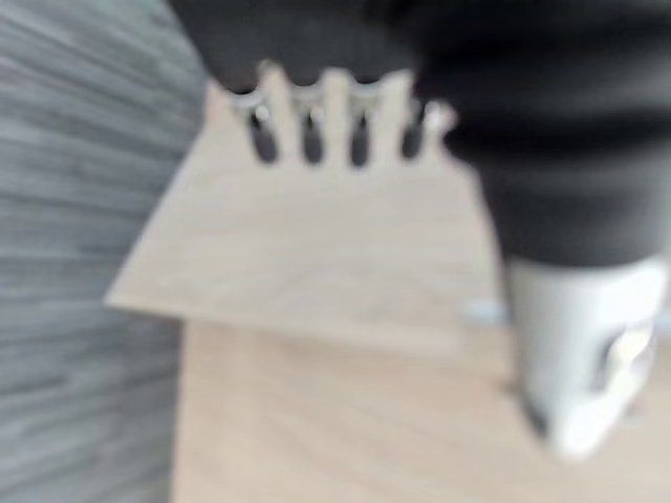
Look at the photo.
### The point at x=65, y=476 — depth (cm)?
Roughly 59.7 cm from the viewpoint.

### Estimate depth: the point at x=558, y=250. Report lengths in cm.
I'd say 7.7 cm.

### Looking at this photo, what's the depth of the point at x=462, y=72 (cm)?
Its depth is about 6.2 cm.

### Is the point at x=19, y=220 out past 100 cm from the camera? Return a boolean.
False

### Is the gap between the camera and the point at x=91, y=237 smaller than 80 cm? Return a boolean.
True

